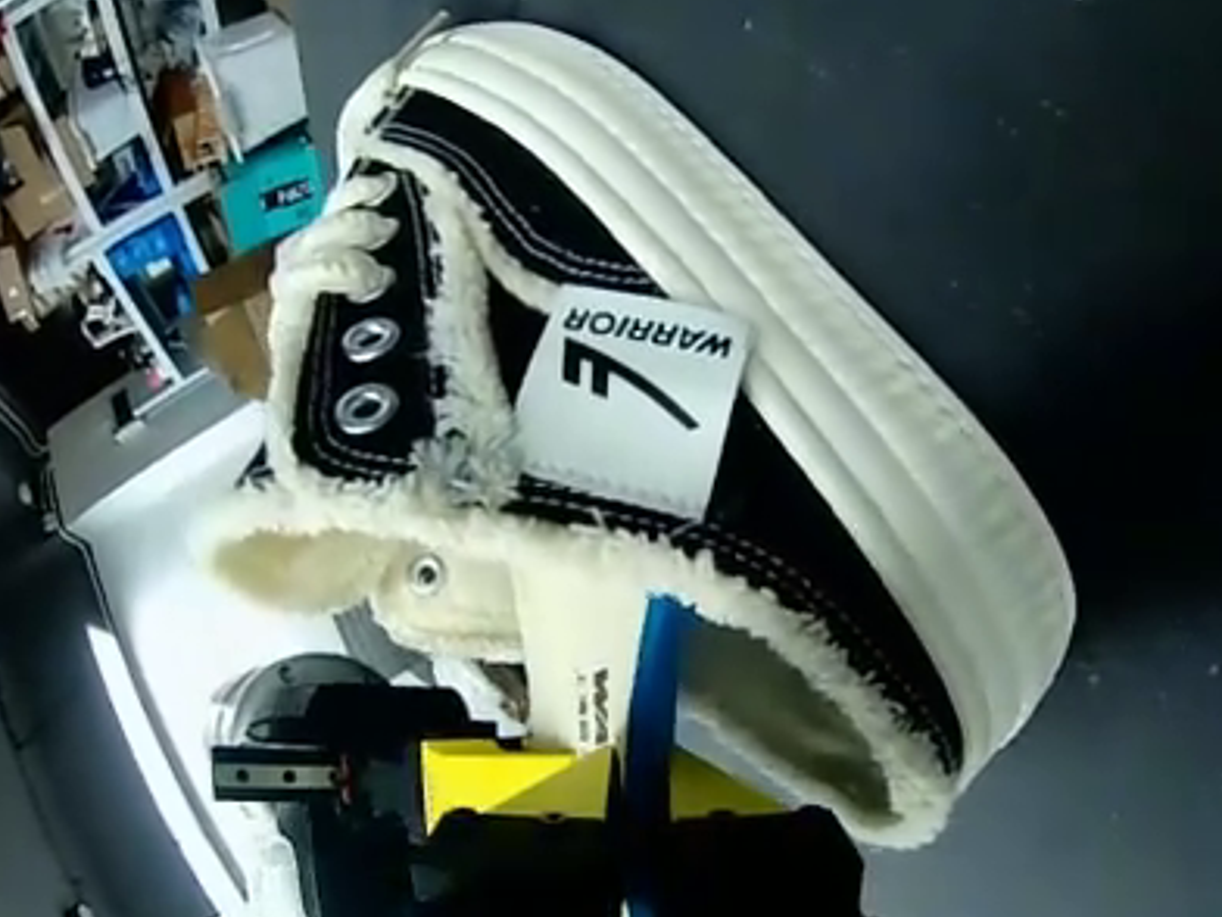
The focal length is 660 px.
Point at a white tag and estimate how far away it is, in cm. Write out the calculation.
Pixel: (634, 378)
Edge pixels: (532, 369), (727, 422)
Apparent size = sqrt((727 - 532)^2 + (422 - 369)^2) = 202 px
True size: about 3.4 cm
Depth = focal length * true size / apparent size = 660 * 3.4 / 202 = 11.1 cm
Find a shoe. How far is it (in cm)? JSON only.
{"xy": [871, 572], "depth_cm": 9.9}
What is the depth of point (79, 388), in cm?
286.4
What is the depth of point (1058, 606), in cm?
9.7
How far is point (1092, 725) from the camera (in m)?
0.107
